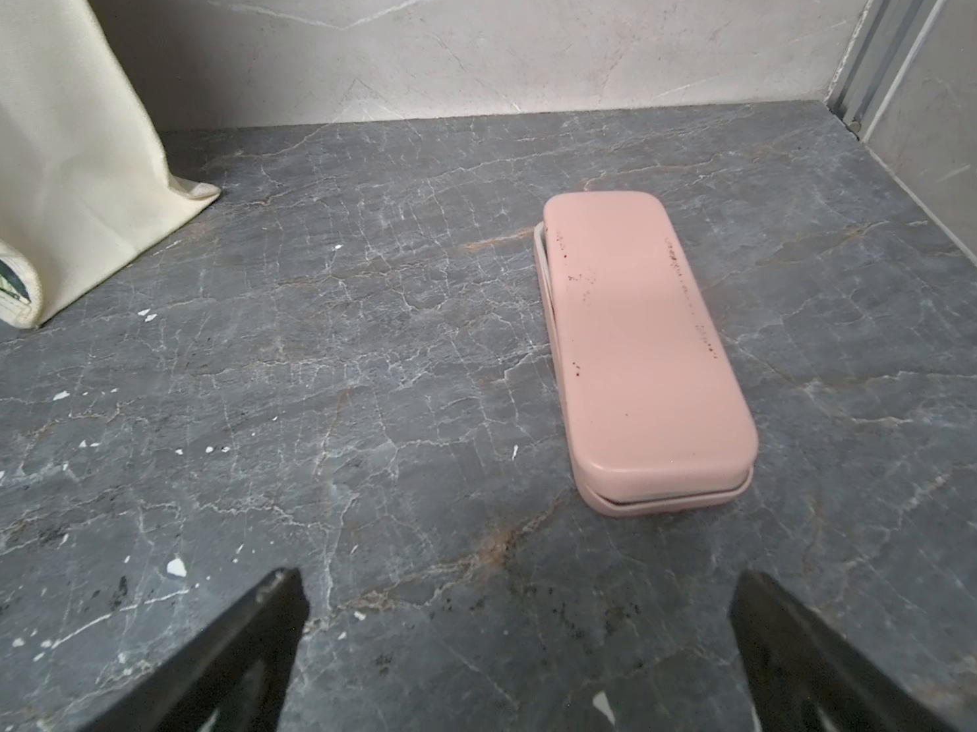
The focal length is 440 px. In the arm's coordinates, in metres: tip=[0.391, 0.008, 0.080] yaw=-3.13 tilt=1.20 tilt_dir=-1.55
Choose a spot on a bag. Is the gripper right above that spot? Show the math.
Bag: at (16, 145)
Spot straight below the gripper: (536, 653)
Gap right in the image ≈ -0.277 m
Gap up in the image ≈ 0.201 m
Image right, in the arm's axes = (cos(yaw), sin(yaw)) = (cos(-3.13), sin(-3.13)) = (-1.000, -0.012)
Image up, in the arm's axes = (-sin(yaw), cos(yaw)) = (0.012, -1.000)
Move = gap right × image right + gap up × image up = -0.277 × (-1.000, -0.012) + 0.201 × (0.012, -1.000) = (0.279, -0.198) m
New position = tip + move = (0.391, 0.008) + (0.279, -0.198) = (0.670, -0.190) m
Length of the move = √(0.279² + (-0.198)²) = 0.342 m
Lined up (within 0.02 m)? 0.342 ≥ 0.02, so no
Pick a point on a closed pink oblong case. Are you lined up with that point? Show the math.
Closed pink oblong case: at (640, 346)
Spot straight below the gripper: (536, 653)
Gap right in the image ≈ 0.045 m
Gap up in the image ≈ 0.098 m
Image right, in the arm's axes = (cos(yaw), sin(yaw)) = (cos(-3.13), sin(-3.13)) = (-1.000, -0.012)
Image up, in the arm's axes = (-sin(yaw), cos(yaw)) = (0.012, -1.000)
Move = gap right × image right + gap up × image up = 0.045 × (-1.000, -0.012) + 0.098 × (0.012, -1.000) = (-0.044, -0.099) m
New position = tip + move = (0.391, 0.008) + (-0.044, -0.099) = (0.347, -0.091) m
Length of the move = √((-0.044)² + (-0.099)²) = 0.108 m
Lined up (within 0.02 m)? 0.108 ≥ 0.02, so no
